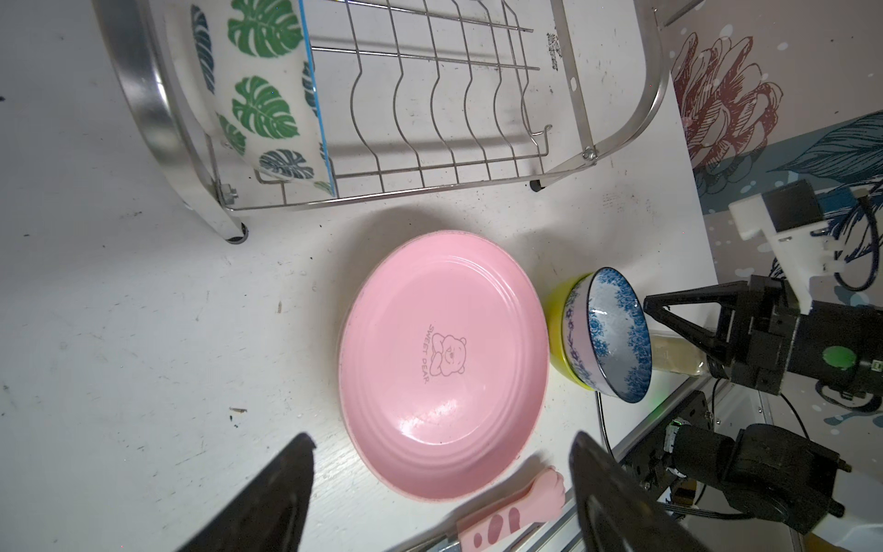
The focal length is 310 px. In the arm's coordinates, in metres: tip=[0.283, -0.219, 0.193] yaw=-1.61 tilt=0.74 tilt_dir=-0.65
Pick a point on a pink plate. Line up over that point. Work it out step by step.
Pink plate: pixel (446, 342)
Where the gripper would land: (347, 372)
Error right in the image ≈ 0.091 m
Error up in the image ≈ 0.013 m
Image right, in the arm's axes = (cos(yaw), sin(yaw)) = (cos(-1.61), sin(-1.61)) = (-0.039, -0.999)
Image up, in the arm's axes = (-sin(yaw), cos(yaw)) = (0.999, -0.039)
Move = error right × image right + error up × image up = 0.091 × (-0.039, -0.999) + 0.013 × (0.999, -0.039) = (0.009, -0.091) m
Goal = tip + move = (0.283, -0.219) + (0.009, -0.091) = (0.292, -0.310) m
Length of the move = √(0.009² + (-0.091)²) = 0.091 m
Lined up before the move (within 0.02 m)? 0.091 ≥ 0.02, so no
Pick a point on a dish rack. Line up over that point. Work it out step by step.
Dish rack: pixel (443, 64)
Where the gripper would land: (347, 372)
Error right in the image ≈ 0.098 m
Error up in the image ≈ 0.275 m
Image right, in the arm's axes = (cos(yaw), sin(yaw)) = (cos(-1.61), sin(-1.61)) = (-0.039, -0.999)
Image up, in the arm's axes = (-sin(yaw), cos(yaw)) = (0.999, -0.039)
Move = error right × image right + error up × image up = 0.098 × (-0.039, -0.999) + 0.275 × (0.999, -0.039) = (0.271, -0.109) m
Goal = tip + move = (0.283, -0.219) + (0.271, -0.109) = (0.554, -0.328) m
Length of the move = √(0.271² + (-0.109)²) = 0.292 m
Lined up before the move (within 0.02 m)? 0.292 ≥ 0.02, so no
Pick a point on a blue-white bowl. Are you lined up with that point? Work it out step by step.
Blue-white bowl: pixel (605, 334)
Where the gripper would land: (347, 372)
Error right in the image ≈ 0.281 m
Error up in the image ≈ 0.011 m
Image right, in the arm's axes = (cos(yaw), sin(yaw)) = (cos(-1.61), sin(-1.61)) = (-0.039, -0.999)
Image up, in the arm's axes = (-sin(yaw), cos(yaw)) = (0.999, -0.039)
Move = error right × image right + error up × image up = 0.281 × (-0.039, -0.999) + 0.011 × (0.999, -0.039) = (0.000, -0.281) m
Goal = tip + move = (0.283, -0.219) + (0.000, -0.281) = (0.283, -0.500) m
Length of the move = √(0.000² + (-0.281)²) = 0.281 m
Lined up (within 0.02 m)? 0.281 ≥ 0.02, so no
